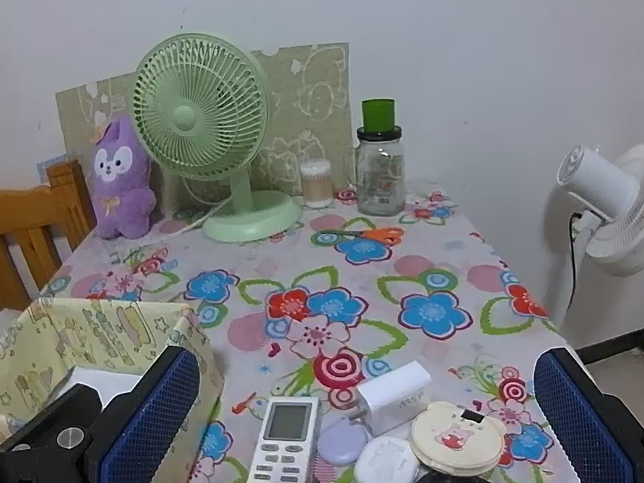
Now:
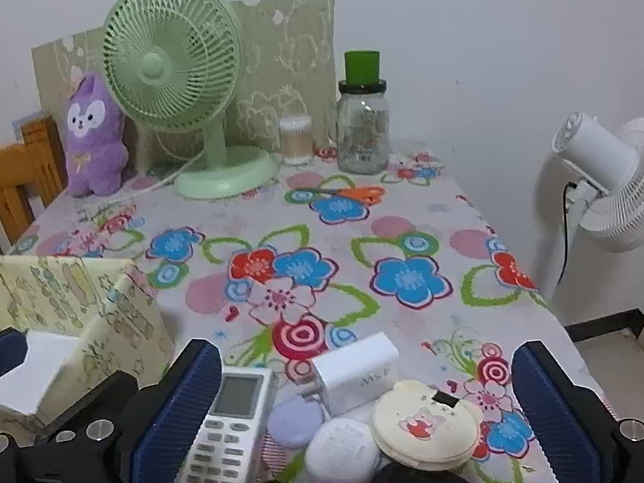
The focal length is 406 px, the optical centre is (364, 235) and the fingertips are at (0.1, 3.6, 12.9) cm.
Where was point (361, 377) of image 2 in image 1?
[399, 400]
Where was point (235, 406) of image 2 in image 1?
[288, 431]
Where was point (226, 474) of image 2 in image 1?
out of view
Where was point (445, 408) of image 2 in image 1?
[473, 423]
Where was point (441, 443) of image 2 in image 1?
[472, 452]
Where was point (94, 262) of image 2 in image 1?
[147, 305]
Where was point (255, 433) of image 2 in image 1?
[309, 453]
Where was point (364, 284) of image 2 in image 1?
[392, 319]
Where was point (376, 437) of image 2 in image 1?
[416, 451]
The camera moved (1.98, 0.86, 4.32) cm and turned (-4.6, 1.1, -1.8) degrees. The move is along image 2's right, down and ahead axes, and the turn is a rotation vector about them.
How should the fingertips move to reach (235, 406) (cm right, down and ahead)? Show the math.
Same point in image 1: (288, 431)
Lens distortion: too large to triangulate
Depth: about 25.3 cm
Right of the camera: about -8.9 cm
Down from the camera: about 11.8 cm
From the fingertips = (right, down, depth) - fingertips = (-8.9, 11.8, 25.3) - (0.1, 3.6, 12.9) = (-9.0, 8.2, 12.4) cm
Between the fingers? no
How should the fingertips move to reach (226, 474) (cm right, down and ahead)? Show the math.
Same point in image 1: out of view, so can't triangulate
Depth: about 20.7 cm
Right of the camera: about -8.5 cm
Down from the camera: about 14.6 cm
From the fingertips = (right, down, depth) - fingertips = (-8.5, 14.6, 20.7) - (0.1, 3.6, 12.9) = (-8.6, 11.0, 7.8) cm
Between the fingers? no
